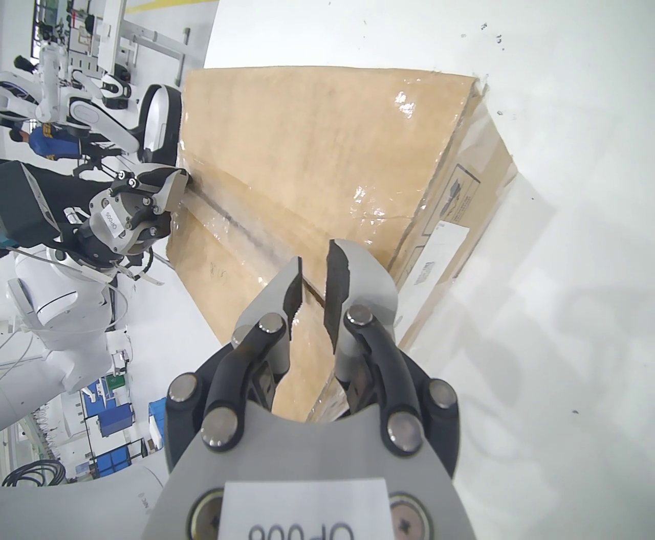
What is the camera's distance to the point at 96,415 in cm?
398.3

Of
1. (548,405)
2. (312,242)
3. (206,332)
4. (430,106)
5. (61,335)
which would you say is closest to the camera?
(430,106)

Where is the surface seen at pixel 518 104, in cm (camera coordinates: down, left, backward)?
(-13.0, -16.5, -18.6)

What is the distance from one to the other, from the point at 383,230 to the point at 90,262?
346mm

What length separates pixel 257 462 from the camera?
0.180ft

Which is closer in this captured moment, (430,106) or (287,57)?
(430,106)

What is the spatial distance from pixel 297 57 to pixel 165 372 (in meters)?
3.594

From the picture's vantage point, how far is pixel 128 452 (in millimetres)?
3692

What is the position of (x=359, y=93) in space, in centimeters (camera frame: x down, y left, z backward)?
(-7.8, -2.0, -11.2)

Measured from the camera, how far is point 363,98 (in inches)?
4.36

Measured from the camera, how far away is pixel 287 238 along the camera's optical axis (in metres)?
0.155

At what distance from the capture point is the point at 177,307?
2519 mm

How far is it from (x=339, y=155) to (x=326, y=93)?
0.035 m

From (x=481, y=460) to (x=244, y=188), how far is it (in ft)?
1.114

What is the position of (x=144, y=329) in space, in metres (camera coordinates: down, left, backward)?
(0.961, 2.447, -3.423)

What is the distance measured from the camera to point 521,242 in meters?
0.196

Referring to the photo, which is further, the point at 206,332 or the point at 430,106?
the point at 206,332

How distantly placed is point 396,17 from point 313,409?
0.380 m

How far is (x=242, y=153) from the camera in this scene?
0.178 metres

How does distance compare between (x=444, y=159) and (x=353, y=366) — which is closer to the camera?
(x=353, y=366)

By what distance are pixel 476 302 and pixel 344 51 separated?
334mm

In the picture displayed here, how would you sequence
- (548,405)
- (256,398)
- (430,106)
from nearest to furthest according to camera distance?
(256,398) → (430,106) → (548,405)

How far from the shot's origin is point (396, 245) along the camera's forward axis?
108mm
